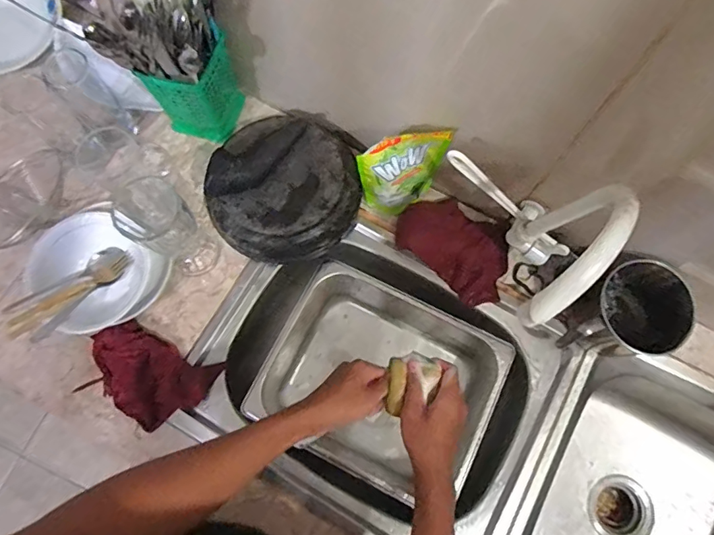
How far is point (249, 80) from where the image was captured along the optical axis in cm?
76.3

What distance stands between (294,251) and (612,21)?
48.1cm

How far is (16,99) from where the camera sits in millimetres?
789

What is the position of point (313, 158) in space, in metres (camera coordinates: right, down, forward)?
(-0.065, -0.163, 0.725)

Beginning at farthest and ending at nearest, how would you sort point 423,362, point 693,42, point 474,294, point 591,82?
1. point 474,294
2. point 423,362
3. point 591,82
4. point 693,42

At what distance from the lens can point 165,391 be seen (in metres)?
0.685

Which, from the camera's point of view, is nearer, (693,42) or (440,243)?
(693,42)

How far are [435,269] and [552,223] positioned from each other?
210 millimetres

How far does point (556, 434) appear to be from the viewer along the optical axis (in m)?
0.677

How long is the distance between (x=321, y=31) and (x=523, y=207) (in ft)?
1.204

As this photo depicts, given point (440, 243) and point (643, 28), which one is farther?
point (440, 243)

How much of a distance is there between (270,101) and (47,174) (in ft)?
1.213

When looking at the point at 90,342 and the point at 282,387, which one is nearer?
the point at 90,342

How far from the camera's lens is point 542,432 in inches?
26.65

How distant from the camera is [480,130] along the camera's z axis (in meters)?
0.615

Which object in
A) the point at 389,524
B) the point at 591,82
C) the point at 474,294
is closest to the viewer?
the point at 591,82

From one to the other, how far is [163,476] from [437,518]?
26.9cm

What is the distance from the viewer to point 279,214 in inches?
26.94

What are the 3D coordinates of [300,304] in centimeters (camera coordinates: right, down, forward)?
(-8.7, 5.7, 74.3)

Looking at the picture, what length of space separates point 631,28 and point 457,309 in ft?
1.437

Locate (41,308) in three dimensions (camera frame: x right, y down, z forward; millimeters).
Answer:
(-428, 56, 659)

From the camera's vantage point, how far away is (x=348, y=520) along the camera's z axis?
0.647 metres

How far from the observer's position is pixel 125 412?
2.201ft
